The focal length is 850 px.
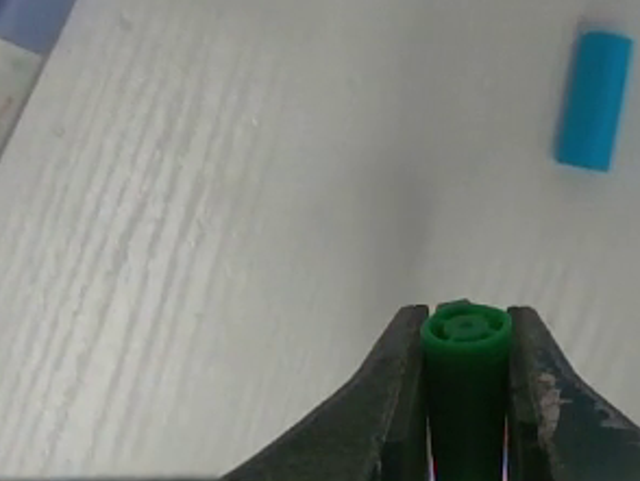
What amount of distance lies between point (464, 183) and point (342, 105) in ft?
0.105

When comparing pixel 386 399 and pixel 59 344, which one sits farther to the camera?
pixel 59 344

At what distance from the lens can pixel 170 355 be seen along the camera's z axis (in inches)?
7.74

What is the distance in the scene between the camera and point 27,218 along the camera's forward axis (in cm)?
19.2

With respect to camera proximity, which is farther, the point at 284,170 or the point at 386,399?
the point at 284,170

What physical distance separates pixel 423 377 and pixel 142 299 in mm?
92

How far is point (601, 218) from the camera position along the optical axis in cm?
19.0

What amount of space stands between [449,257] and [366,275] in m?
0.019

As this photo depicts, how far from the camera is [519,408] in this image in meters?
0.097

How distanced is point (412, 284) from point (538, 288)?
2.9cm

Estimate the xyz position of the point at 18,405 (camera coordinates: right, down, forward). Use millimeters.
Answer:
(-64, 36, 199)

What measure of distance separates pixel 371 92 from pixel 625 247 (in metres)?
0.069

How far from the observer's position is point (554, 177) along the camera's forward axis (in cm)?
18.8

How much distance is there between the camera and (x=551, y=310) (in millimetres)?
193

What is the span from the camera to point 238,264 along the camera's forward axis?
193mm

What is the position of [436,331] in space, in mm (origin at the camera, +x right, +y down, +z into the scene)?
(18, 14, 131)

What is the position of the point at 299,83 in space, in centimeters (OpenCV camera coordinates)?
(-0.4, -3.4, 18.6)

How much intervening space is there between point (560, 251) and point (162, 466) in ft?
0.336

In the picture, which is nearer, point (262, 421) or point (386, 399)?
point (386, 399)

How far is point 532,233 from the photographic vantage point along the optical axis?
0.190m

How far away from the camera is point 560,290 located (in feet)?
0.632
